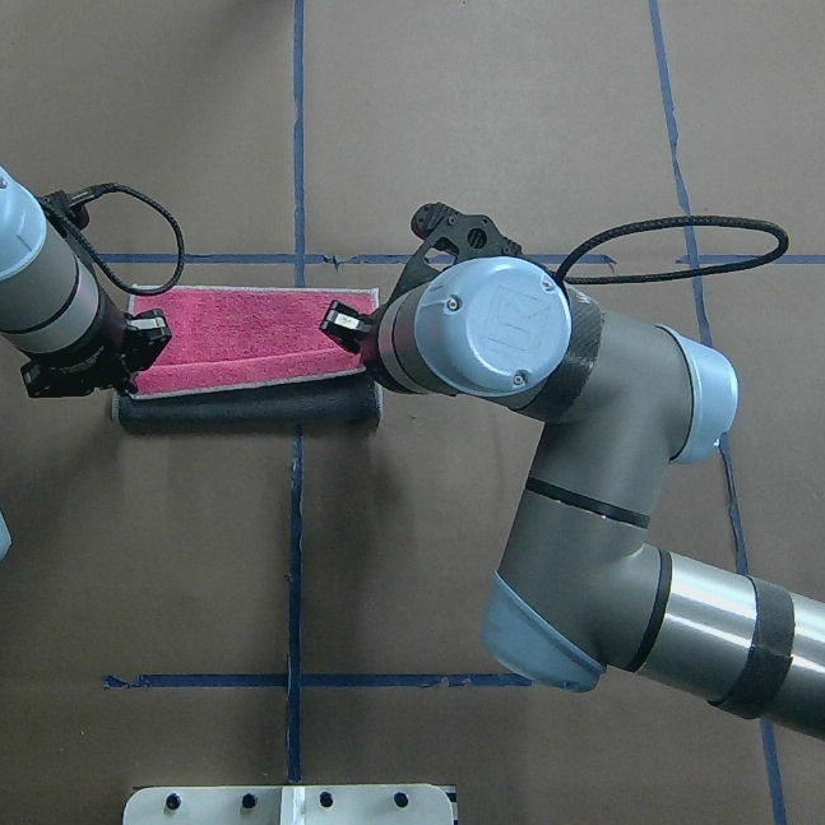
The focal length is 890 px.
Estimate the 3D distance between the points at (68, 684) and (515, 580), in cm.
42.5
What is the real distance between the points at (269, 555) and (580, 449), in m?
0.357
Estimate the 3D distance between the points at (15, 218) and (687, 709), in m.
0.659
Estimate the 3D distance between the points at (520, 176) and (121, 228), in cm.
41.7
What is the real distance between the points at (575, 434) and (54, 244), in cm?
33.6
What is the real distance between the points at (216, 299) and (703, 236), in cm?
49.7
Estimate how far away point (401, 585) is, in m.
0.786
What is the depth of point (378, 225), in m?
0.905
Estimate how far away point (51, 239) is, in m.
0.551
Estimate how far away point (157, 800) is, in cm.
71.0
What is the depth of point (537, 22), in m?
1.005
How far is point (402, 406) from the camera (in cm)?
84.5
